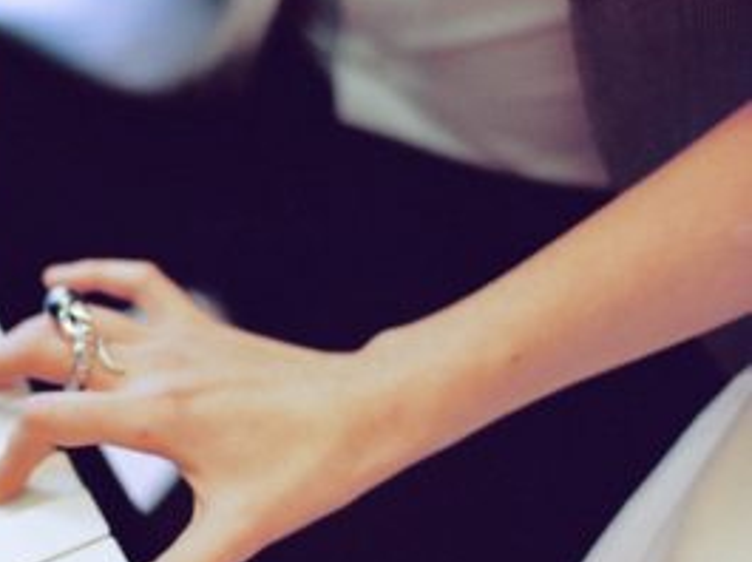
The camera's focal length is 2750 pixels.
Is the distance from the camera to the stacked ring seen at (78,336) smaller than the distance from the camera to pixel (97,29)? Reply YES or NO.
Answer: YES.
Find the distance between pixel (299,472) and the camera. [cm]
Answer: Roughly 91.4 cm.
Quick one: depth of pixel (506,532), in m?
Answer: Roughly 1.063 m.
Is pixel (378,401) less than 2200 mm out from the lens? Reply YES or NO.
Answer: YES.
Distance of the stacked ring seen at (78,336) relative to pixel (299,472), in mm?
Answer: Roughly 92 mm.
